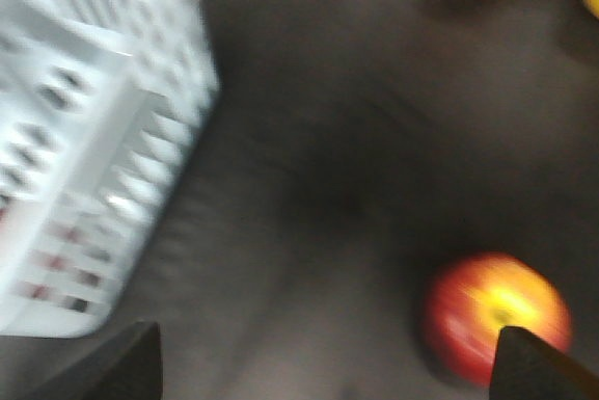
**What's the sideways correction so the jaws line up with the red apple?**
right 95 millimeters

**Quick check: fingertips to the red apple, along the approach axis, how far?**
169 millimeters

